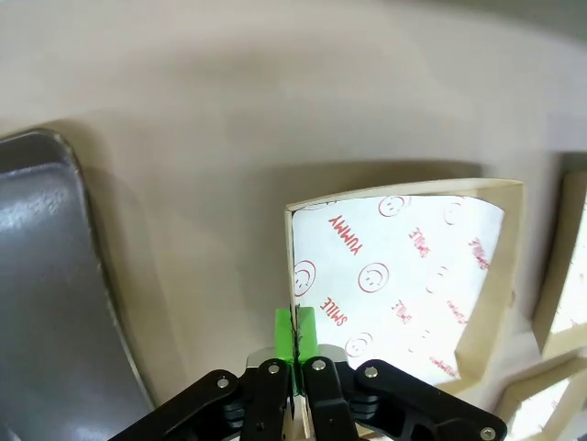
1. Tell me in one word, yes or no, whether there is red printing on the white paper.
Yes
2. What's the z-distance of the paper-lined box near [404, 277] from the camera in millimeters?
roughly 169 millimeters
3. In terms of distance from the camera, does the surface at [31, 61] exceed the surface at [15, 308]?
nope
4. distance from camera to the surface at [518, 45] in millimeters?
roughly 146 millimeters
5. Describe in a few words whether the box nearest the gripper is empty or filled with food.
Empty, with only a paper liner
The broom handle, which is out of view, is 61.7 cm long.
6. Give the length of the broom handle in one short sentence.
The broom handle is 61.7 cm long.
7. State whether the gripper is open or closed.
Closed
